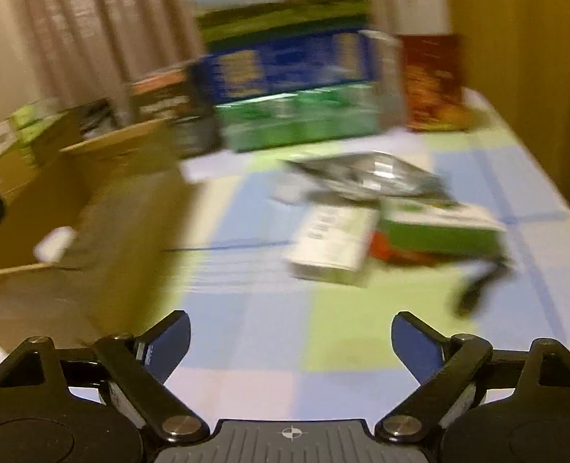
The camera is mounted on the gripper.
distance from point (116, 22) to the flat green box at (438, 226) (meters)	1.708
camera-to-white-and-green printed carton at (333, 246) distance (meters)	0.377
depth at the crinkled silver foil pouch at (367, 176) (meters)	0.409
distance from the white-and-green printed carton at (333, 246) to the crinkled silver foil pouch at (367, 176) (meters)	0.094
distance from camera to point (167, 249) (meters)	0.483
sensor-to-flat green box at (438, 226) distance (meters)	0.328
